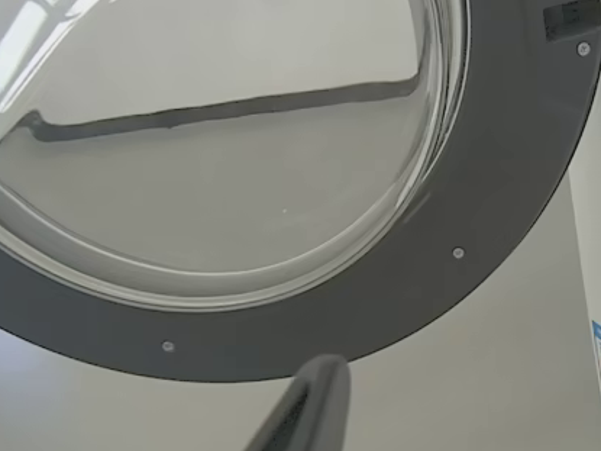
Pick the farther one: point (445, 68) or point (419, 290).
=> point (419, 290)
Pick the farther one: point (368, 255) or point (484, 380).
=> point (484, 380)
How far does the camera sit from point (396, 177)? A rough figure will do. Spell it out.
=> forty-two centimetres
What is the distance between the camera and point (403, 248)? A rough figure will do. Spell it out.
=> forty-four centimetres
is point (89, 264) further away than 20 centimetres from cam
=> yes
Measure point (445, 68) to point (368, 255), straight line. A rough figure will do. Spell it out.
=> thirteen centimetres
